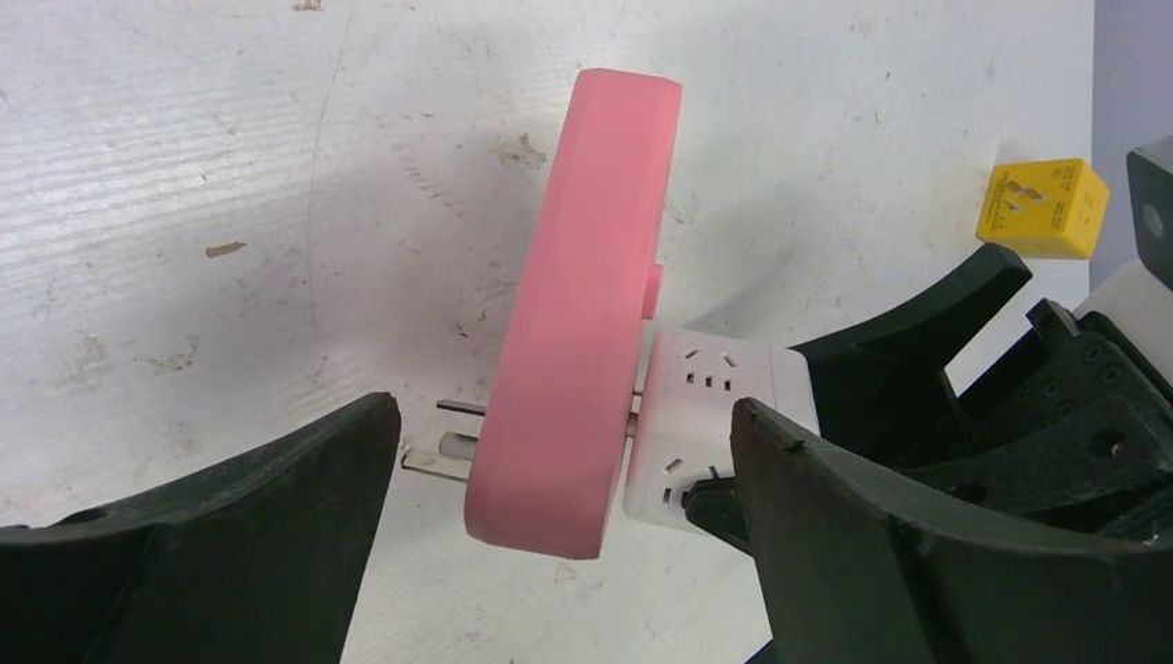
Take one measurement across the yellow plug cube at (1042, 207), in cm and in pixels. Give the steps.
Actual size ~ 7.1 cm
Edge pixels: (1042, 162), (1042, 256)
Apparent size = 256 - 162 = 94 px
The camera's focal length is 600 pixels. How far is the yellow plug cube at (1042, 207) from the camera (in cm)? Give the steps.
Depth = focal length * actual size / apparent size = 600 * 7.1 / 94 = 45.3 cm
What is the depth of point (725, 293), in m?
0.339
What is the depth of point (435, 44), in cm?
23.5
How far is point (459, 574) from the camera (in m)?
0.276
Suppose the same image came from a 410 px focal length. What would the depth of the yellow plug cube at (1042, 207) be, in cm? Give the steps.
Depth = focal length * actual size / apparent size = 410 * 7.1 / 94 = 31.0 cm
